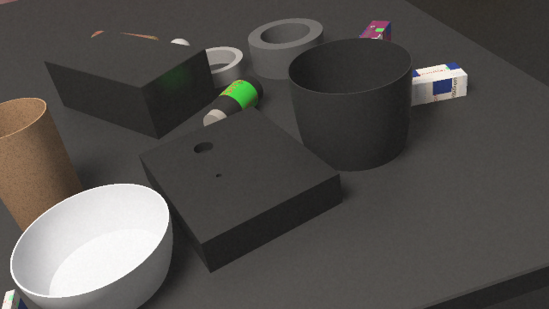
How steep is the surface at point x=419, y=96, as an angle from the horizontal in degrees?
90
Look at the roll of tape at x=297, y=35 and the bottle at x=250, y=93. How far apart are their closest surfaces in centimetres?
7
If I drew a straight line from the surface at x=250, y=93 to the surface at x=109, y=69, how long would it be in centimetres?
19
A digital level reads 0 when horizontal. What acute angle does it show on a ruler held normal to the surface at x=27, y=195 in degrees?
2
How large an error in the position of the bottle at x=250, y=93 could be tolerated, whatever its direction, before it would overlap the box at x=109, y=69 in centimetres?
4
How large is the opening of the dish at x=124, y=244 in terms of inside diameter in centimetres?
14
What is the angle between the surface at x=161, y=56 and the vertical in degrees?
90
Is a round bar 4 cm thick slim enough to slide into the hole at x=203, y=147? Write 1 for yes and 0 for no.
0
